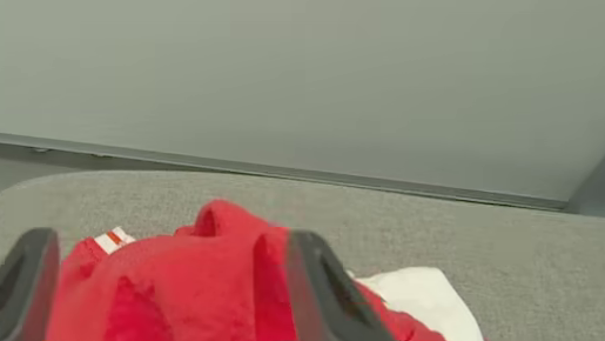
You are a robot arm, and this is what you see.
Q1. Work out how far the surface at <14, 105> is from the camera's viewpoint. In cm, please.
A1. Approx. 67.0 cm

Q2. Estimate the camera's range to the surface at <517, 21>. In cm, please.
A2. Approx. 56.3 cm

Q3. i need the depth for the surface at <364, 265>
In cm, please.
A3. Approx. 30.0 cm

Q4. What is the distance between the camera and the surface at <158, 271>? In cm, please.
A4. Approx. 17.4 cm

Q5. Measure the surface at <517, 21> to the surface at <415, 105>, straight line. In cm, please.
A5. Approx. 11.9 cm

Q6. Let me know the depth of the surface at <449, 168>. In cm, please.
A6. Approx. 70.2 cm

